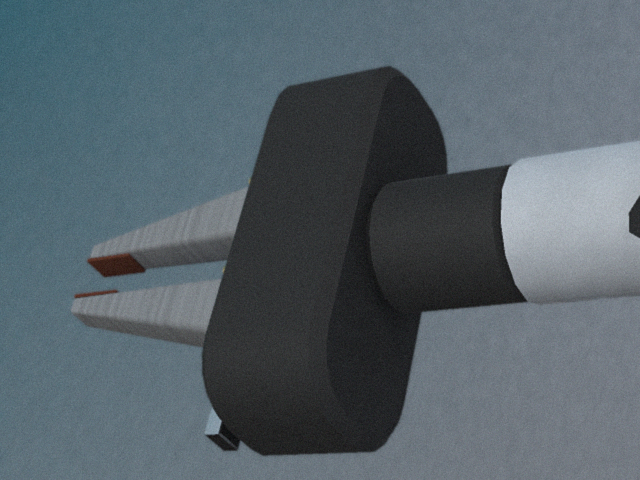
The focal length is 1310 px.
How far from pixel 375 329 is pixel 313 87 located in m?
0.09

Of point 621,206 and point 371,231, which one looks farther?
point 371,231

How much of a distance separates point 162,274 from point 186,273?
3.8cm

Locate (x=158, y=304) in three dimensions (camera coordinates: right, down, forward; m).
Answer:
(-0.053, 0.021, 0.432)

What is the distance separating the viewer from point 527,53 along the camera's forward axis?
2540 millimetres

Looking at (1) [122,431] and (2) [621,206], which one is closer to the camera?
(2) [621,206]

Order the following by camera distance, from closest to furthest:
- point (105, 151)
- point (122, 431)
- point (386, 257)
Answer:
point (386, 257) < point (122, 431) < point (105, 151)

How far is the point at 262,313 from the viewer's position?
14.80 inches

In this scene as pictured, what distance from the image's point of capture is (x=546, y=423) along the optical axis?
1906mm

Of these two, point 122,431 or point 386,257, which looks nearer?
point 386,257

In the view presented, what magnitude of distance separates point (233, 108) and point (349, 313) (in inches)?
80.93

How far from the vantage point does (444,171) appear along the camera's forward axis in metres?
0.44

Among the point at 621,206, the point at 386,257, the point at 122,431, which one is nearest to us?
the point at 621,206

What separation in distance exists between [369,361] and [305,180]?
5.9 centimetres

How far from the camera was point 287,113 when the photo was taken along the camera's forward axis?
0.42m

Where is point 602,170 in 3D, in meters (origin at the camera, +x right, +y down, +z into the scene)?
(0.076, -0.019, 0.354)

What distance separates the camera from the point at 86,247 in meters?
2.15

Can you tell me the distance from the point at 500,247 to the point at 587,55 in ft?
7.38

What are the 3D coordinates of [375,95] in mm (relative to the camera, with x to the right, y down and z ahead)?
(17, -45, 409)

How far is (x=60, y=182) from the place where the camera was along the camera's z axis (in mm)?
2260

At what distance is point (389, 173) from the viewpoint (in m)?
0.41

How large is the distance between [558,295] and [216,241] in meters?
0.12

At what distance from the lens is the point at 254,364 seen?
37.1 cm
